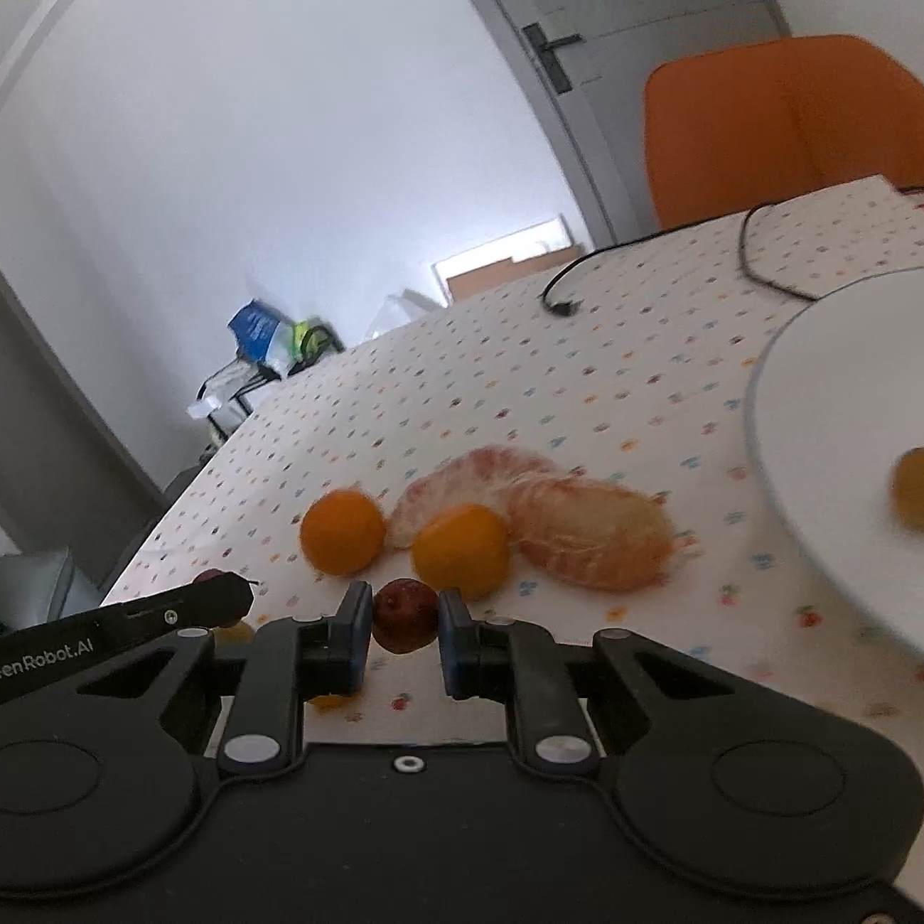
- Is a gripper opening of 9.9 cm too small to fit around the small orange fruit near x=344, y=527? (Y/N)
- N
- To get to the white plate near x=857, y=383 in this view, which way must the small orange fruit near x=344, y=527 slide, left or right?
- Right
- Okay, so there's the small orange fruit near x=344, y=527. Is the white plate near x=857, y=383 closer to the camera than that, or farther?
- Closer
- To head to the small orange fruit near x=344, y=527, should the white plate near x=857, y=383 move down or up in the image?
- Down
